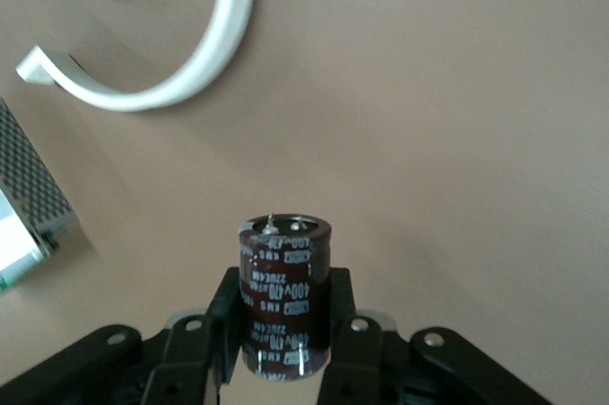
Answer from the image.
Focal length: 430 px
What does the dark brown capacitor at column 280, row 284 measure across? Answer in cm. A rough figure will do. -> 3 centimetres.
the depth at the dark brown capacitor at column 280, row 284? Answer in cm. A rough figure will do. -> 13 centimetres.
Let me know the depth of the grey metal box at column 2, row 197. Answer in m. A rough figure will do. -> 0.28 metres.
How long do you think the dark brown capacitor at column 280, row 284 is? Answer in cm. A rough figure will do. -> 5 centimetres.
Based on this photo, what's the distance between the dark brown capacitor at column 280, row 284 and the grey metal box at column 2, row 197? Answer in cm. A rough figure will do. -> 25 centimetres.
